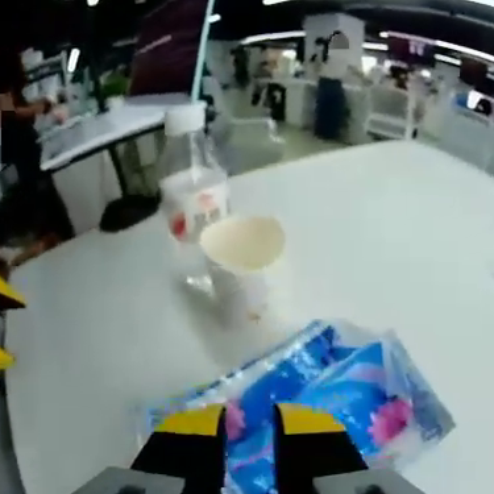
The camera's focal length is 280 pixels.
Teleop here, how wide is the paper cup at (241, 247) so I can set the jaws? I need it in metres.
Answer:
0.050 m
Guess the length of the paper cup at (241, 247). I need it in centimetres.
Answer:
8.8 cm
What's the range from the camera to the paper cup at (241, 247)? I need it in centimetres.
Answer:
21.2 cm
